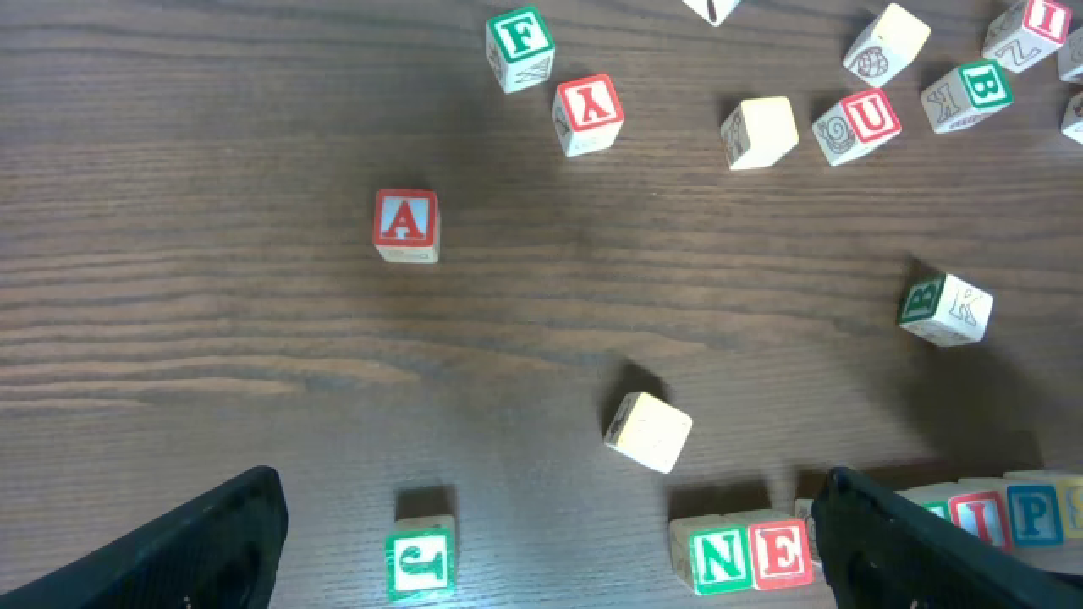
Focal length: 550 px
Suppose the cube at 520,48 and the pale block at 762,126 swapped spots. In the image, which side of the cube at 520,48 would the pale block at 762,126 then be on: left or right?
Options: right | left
left
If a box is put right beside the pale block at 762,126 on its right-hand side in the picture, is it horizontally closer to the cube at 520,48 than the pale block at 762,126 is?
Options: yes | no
no
